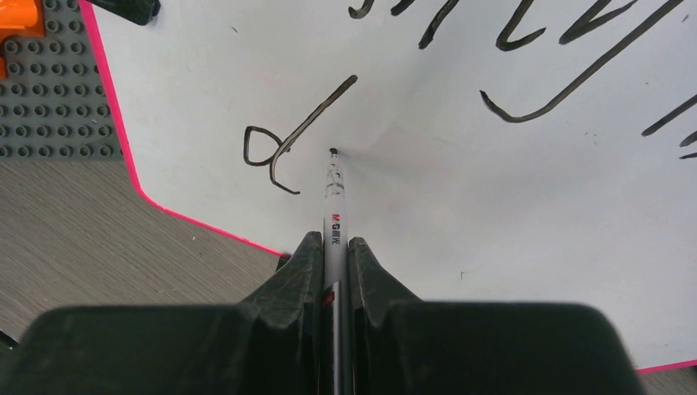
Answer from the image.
How far is the point at <50, 107> from where the picture was taken? (Unit: m) Number only.
=> 0.283
Quick one: depth of the point at <145, 267>? (Unit: m) Number only.
=> 0.308
Quick check: how far is the point at <420, 186> from the point at <386, 248>? (Unit: m) Number only.
=> 0.068
what depth is the thin marker at <334, 205> at
(Unit: m) Number only.
=> 0.154
depth of the point at <544, 111>
(Unit: m) Number only.
=> 0.139
